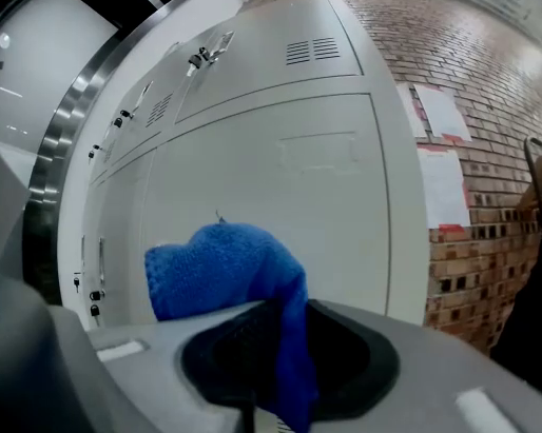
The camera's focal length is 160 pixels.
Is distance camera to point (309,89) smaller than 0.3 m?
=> yes
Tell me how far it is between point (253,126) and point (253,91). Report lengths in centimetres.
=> around 6.0 cm
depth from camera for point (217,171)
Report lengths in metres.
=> around 0.162 m
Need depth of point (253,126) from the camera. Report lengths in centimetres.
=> around 15.4 cm
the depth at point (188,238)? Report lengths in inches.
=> around 6.5 in
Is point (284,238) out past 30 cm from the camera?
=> no
